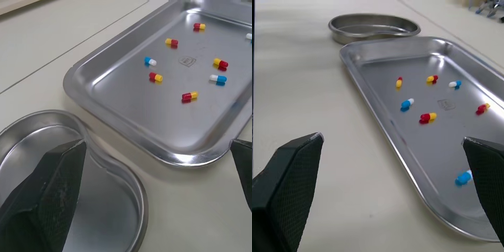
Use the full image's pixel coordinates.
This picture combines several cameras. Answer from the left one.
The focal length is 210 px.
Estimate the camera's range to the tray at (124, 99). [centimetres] 25.7
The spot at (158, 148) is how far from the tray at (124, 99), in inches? 3.8
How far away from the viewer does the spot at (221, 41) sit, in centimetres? 30.3
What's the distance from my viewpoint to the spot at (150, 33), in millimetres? 336
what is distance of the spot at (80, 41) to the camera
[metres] 0.353
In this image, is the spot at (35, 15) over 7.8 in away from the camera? Yes.
